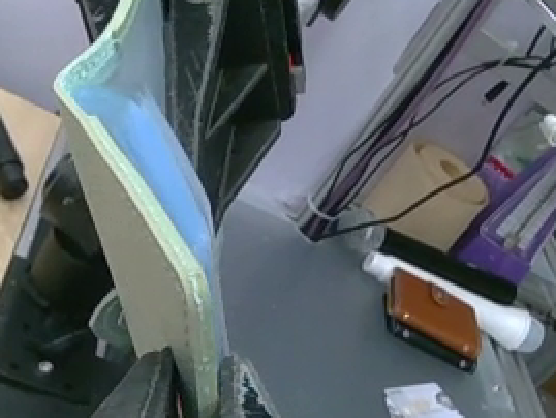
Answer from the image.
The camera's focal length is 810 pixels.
Estimate, in the real 3D scene, the distance from point (464, 361) to point (118, 406). Measure in centimeters.

78.6 cm

How far away does point (420, 158) sit from the point where this was shot, in centimeters?

92.9 cm

Compare the depth of point (464, 361) and point (182, 367). Which is farther?

point (464, 361)

which one is more distant point (118, 406) or point (11, 330)

point (11, 330)

